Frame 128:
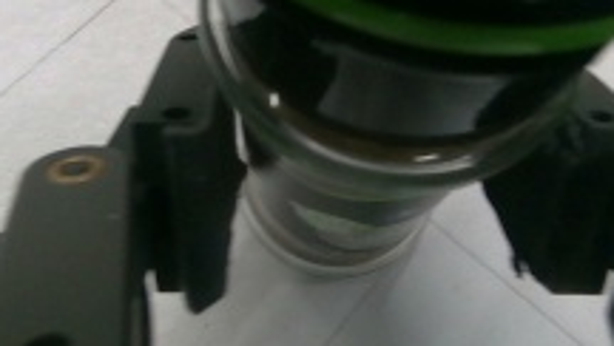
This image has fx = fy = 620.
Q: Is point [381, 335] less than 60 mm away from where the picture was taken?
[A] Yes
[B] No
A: B
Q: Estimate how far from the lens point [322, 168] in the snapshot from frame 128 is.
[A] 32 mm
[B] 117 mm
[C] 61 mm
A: C
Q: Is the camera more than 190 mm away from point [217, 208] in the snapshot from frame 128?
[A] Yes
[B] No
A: B
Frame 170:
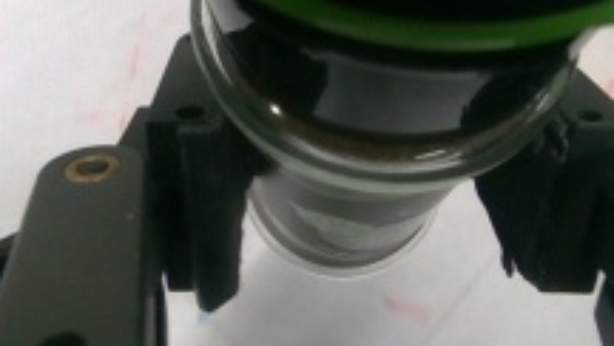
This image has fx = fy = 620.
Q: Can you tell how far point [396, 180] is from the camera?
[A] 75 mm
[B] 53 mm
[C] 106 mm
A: A
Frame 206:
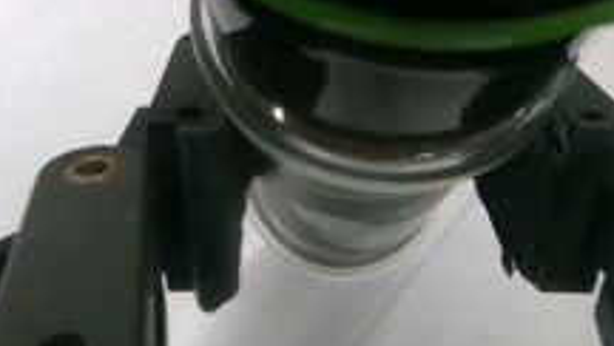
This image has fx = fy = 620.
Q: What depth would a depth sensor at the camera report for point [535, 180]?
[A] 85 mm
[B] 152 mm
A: A
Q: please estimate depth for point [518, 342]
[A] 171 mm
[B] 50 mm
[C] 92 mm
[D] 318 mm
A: A
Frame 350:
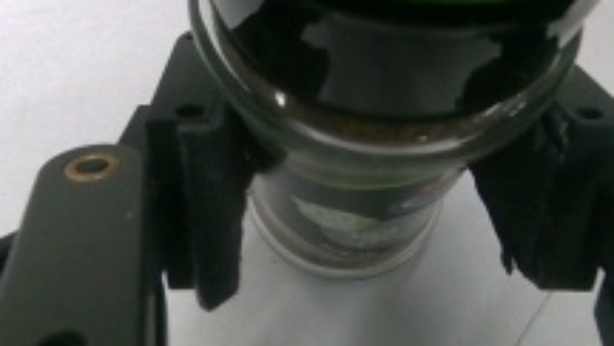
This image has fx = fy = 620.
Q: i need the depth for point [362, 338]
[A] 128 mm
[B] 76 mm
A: A
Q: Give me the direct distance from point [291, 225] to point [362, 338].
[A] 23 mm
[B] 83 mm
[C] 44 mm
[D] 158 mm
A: C
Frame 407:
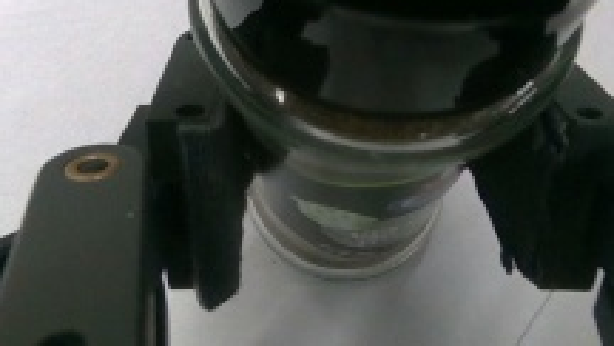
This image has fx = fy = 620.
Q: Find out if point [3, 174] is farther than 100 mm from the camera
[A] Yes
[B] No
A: A
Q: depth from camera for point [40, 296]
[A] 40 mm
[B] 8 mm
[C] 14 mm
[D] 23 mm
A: A
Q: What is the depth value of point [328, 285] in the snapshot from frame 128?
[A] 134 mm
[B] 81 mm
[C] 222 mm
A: A
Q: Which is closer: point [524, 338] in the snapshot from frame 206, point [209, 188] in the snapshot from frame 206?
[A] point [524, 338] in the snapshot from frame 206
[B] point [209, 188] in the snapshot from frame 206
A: B
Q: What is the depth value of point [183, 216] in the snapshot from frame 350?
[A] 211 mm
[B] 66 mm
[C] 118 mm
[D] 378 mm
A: B
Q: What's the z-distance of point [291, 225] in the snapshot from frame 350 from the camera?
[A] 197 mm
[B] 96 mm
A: B
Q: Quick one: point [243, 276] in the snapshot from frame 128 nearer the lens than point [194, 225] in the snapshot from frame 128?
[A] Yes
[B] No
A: B
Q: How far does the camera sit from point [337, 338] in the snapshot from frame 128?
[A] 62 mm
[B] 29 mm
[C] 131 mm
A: C
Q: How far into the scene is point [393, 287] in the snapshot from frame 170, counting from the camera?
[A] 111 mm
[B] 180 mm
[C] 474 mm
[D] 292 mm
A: B
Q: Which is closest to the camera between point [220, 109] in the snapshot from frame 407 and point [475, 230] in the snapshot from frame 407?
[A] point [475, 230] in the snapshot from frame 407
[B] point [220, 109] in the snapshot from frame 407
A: B
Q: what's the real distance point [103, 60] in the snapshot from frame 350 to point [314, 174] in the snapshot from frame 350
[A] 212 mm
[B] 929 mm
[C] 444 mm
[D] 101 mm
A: D
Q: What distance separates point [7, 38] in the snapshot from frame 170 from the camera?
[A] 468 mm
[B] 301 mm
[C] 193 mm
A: C
